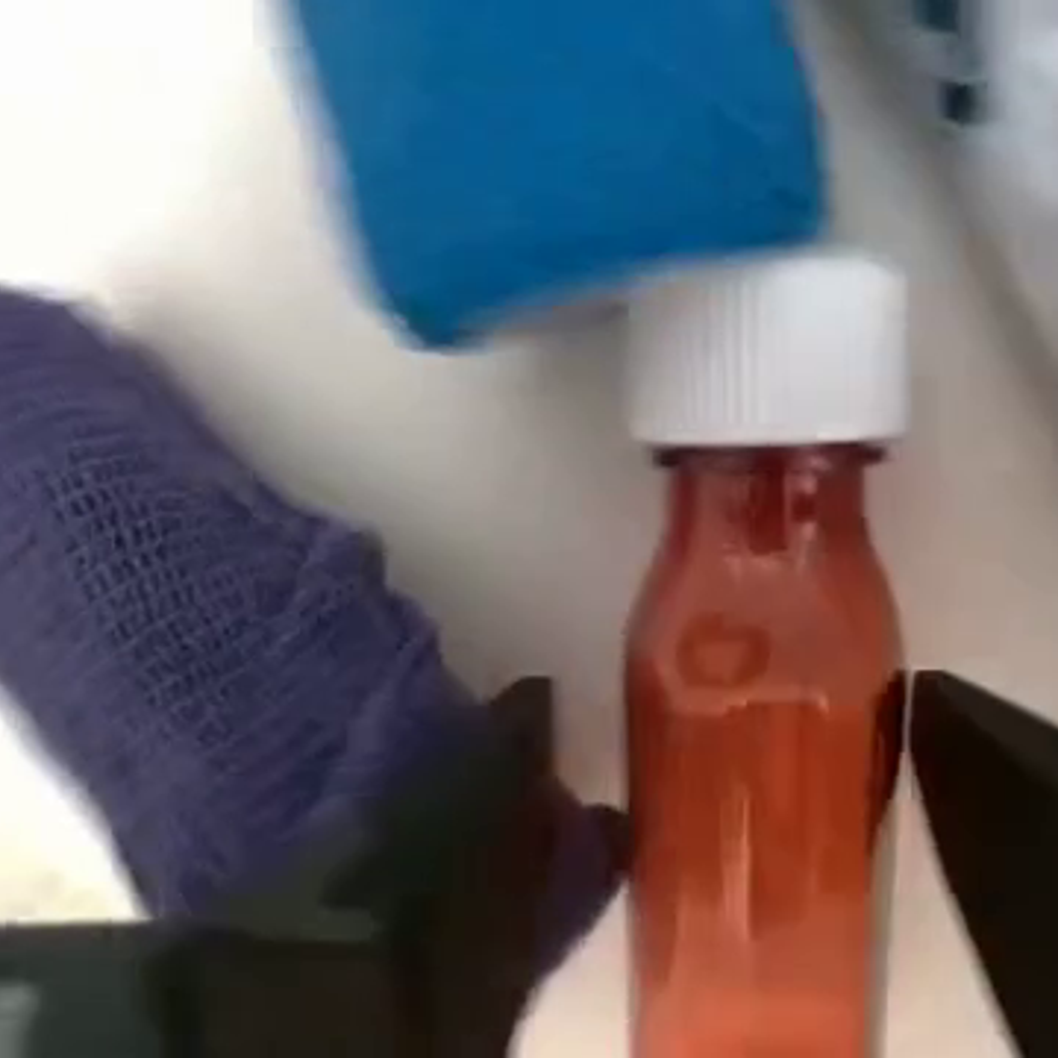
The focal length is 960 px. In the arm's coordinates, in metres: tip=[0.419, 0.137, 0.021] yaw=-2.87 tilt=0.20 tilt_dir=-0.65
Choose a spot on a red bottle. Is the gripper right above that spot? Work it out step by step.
Red bottle: at (762, 733)
Where the gripper would land: (724, 704)
Error right in the picture ≈ 0.004 m
Error up in the picture ≈ 0.004 m
Picture right, in the arm's axes = (cos(yaw), sin(yaw)) = (cos(-2.87), sin(-2.87)) = (-0.963, -0.268)
Picture up, in the arm's axes = (-sin(yaw), cos(yaw)) = (0.268, -0.963)
Move = error right * picture right + error up * picture up = 0.004 * (-0.963, -0.268) + 0.004 * (0.268, -0.963) = (-0.003, -0.005) m
New position = tip + move = (0.419, 0.137) + (-0.003, -0.005) = (0.416, 0.132) m
Length of the move = sqrt((-0.003)^2 + (-0.005)^2) = 0.006 m
Lined up (within 0.02 m)? 0.006 < 0.02, so yes
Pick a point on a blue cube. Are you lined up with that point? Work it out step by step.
Blue cube: at (556, 133)
Where the gripper would land: (724, 704)
Error right in the picture ≈ -0.012 m
Error up in the picture ≈ 0.056 m
Picture right, in the arm's axes = (cos(yaw), sin(yaw)) = (cos(-2.87), sin(-2.87)) = (-0.963, -0.268)
Picture up, in the arm's axes = (-sin(yaw), cos(yaw)) = (0.268, -0.963)
Move = error right * picture right + error up * picture up = -0.012 * (-0.963, -0.268) + 0.056 * (0.268, -0.963) = (0.027, -0.051) m
New position = tip + move = (0.419, 0.137) + (0.027, -0.051) = (0.446, 0.086) m
Length of the move = sqrt(0.027^2 + (-0.051)^2) = 0.058 m
Lined up (within 0.02 m)? 0.058 >= 0.02, so no
